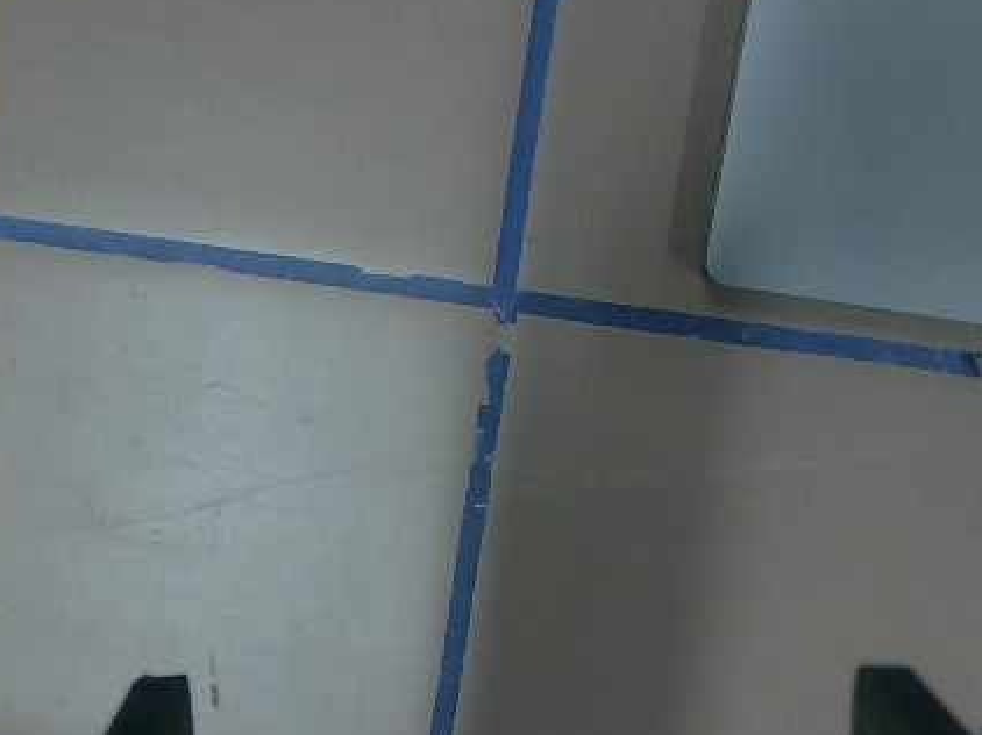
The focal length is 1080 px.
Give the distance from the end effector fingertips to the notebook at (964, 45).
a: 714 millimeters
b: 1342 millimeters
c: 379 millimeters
c
